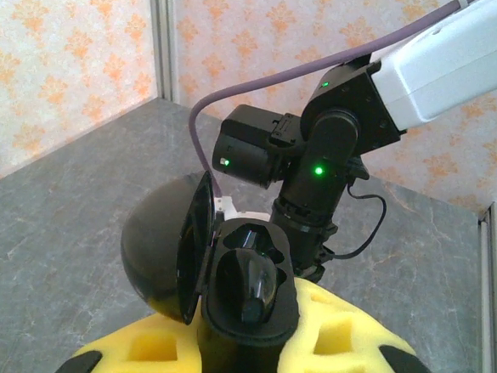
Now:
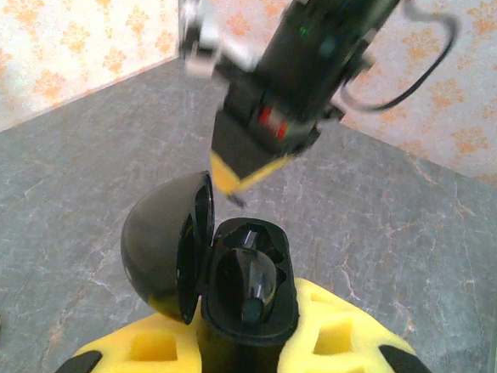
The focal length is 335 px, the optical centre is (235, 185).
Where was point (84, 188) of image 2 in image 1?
[69, 244]
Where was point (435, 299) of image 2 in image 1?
[420, 332]
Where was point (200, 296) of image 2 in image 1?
on the gripper
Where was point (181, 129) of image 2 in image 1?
[163, 173]
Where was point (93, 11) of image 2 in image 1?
[70, 63]
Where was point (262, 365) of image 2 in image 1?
on the gripper
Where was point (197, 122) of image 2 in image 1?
[178, 165]
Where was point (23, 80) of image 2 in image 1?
[2, 136]
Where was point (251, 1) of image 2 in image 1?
[223, 43]
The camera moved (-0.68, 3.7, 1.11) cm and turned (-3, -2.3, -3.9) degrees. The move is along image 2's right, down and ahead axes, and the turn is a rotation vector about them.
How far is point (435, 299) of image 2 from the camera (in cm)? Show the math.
In image 1: (420, 332)
Lens distortion: small
With the camera's turn undone = (420, 332) rotated by (3, 2.3, 3.9) degrees = (424, 327)
Shift in y = 327 - 299 = 28 px
Pixels from centre = 327 - 185 = 142 px
Depth = (focal length · move down - pixels from centre · move ahead) / shift = (335 · 3.7 - 142 · 1.11) / 28 = (1239.5 - 157.62) / 28 = 1081.88 / 28 = 38.6 cm
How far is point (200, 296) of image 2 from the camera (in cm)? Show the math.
In image 1: it moves with the camera, so can't triangulate
Depth by eye ≈ 7.1 cm
